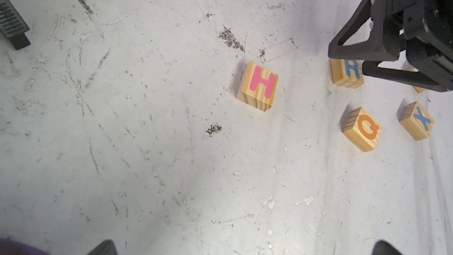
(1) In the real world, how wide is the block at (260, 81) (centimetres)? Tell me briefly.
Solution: The true width of the block at (260, 81) is 3.1 cm.
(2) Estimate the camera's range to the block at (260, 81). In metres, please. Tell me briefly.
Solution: Along the camera's viewing axis, the block at (260, 81) is 0.216 m out.
